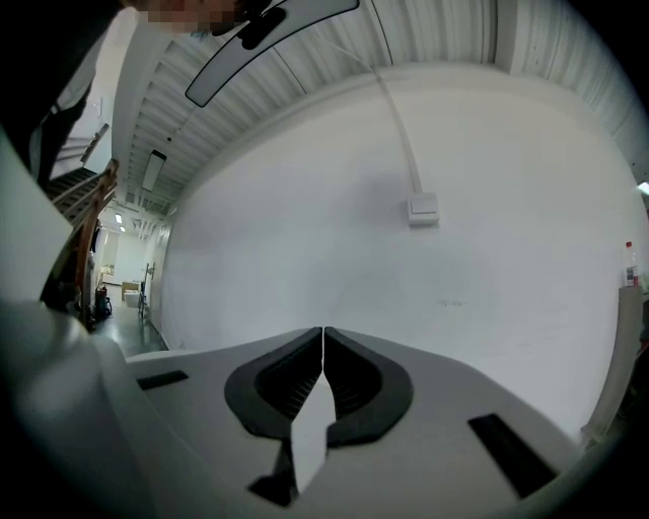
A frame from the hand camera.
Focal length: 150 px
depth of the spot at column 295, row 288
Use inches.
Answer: 20.7 in
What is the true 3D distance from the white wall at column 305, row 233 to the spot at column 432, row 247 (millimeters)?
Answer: 411 mm
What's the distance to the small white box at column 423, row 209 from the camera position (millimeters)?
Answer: 345 mm
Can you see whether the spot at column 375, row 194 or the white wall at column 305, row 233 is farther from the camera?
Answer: The white wall at column 305, row 233
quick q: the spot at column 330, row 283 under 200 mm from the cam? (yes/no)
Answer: No
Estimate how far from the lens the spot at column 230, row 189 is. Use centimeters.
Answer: 92.5 cm
